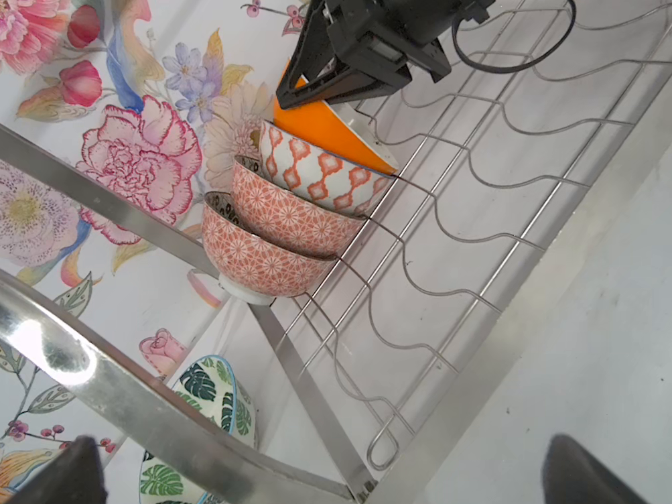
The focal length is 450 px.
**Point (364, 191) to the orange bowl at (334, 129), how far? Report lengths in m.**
roughly 0.048 m

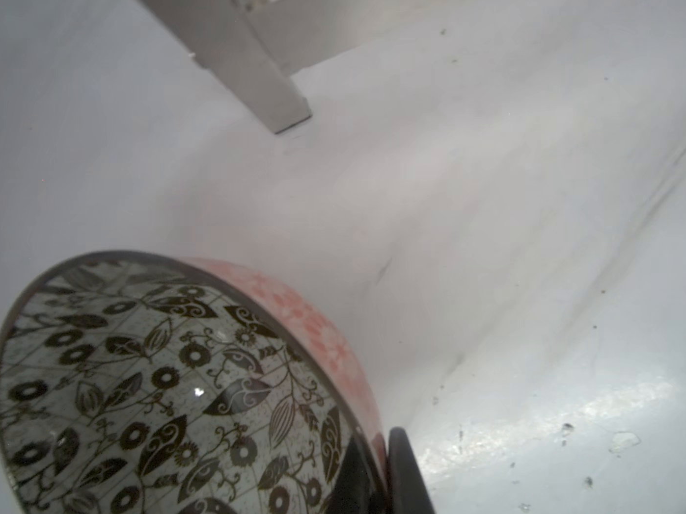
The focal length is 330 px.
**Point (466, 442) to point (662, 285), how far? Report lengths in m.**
roughly 0.108 m

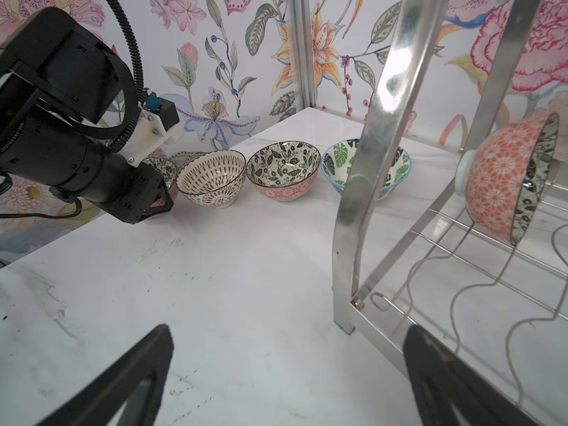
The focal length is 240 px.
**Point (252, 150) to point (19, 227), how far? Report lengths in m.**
roughly 0.432 m

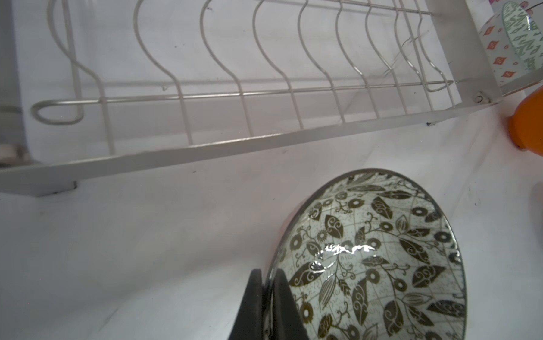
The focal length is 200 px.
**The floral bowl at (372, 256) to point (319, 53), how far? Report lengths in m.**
roughly 0.173 m

